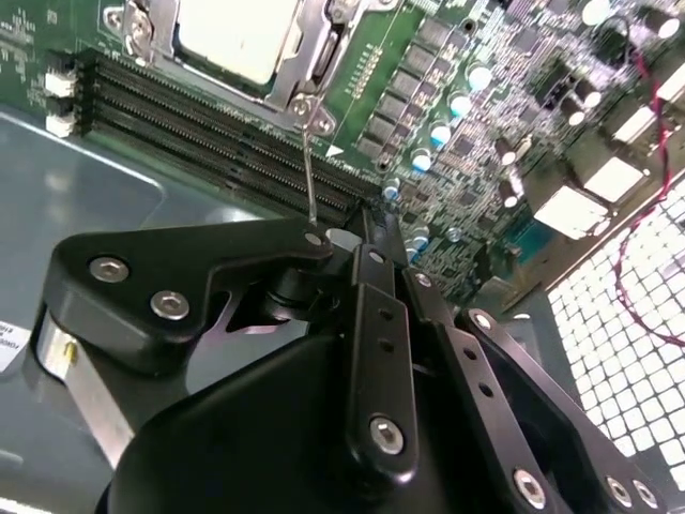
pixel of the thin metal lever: (307,161)
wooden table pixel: No wooden table visible.
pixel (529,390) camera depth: 10.1 centimetres.
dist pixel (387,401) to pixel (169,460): 3.4 centimetres.
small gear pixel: No small gear visible.
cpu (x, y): (241,38)
